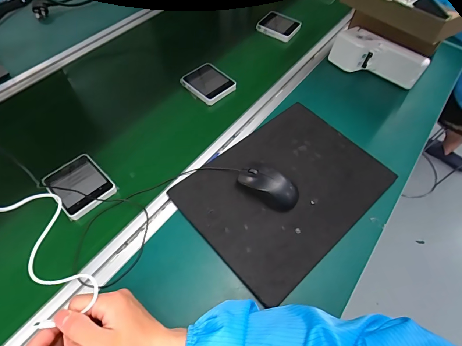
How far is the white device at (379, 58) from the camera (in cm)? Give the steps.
Endpoints: (334, 41), (418, 79)
Physical size ≈ 21.3 cm
Size in the image = √((418 − 334)² + (79 − 41)²) = 92 px
Focal length ≈ 290 px
Depth = focal length × physical size / size in the image = 290 × 21.3 / 92 = 67.1 cm
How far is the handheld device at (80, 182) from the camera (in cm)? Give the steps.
Endpoints: (63, 211), (110, 178)
Physical size ≈ 9.7 cm
Size in the image = √((110 − 63)² + (211 − 178)²) = 57 px
Depth = focal length × physical size / size in the image = 290 × 9.7 / 57 = 49.4 cm
